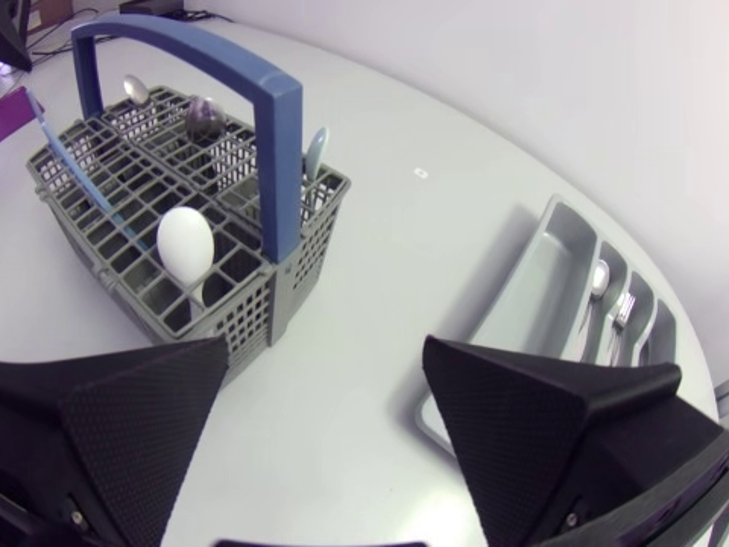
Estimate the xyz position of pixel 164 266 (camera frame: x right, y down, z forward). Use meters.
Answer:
(-0.098, -0.002, 0.150)

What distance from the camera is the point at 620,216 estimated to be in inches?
21.93

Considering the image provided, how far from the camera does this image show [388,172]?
430 mm

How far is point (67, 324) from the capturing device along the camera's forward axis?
0.22 meters

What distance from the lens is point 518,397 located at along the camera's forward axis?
0.06 m

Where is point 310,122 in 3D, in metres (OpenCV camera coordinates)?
(-0.074, -0.217, 0.458)

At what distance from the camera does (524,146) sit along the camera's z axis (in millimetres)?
595

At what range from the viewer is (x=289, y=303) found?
234 mm

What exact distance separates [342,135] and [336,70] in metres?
0.25

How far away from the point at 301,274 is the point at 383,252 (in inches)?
5.53

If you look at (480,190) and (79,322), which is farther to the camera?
(480,190)

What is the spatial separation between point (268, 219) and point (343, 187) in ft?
0.25

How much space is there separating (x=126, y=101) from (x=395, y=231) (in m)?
0.30

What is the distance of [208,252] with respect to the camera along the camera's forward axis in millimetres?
145

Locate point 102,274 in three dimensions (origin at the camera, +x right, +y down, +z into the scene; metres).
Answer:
(-0.131, 0.002, 0.138)

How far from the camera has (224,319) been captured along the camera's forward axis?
0.16 metres

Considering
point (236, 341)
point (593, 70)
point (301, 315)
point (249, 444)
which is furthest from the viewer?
point (593, 70)

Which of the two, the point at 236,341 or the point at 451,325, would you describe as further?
the point at 451,325

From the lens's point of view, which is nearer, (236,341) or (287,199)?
(287,199)

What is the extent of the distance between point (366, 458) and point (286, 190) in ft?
0.66

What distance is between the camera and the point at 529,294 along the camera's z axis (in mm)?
369

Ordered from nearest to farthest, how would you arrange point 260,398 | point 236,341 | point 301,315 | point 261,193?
1. point 261,193
2. point 236,341
3. point 260,398
4. point 301,315

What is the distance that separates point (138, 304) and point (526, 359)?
155 millimetres
